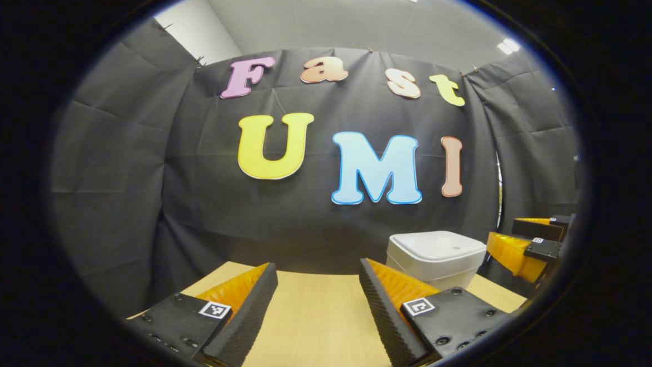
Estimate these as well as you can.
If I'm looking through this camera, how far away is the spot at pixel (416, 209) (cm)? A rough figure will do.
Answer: Close to 78 cm.
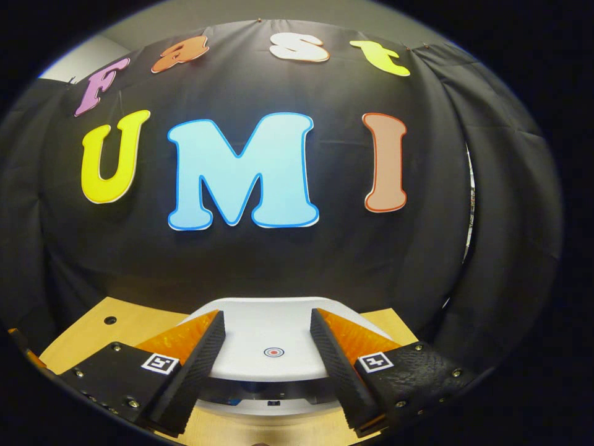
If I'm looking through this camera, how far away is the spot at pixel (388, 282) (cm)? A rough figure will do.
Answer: Close to 57 cm.
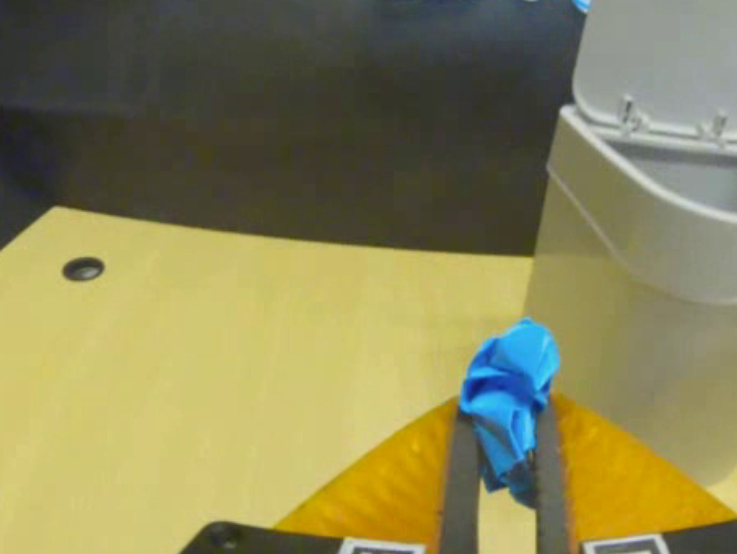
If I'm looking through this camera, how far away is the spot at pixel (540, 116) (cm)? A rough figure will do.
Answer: Close to 64 cm.
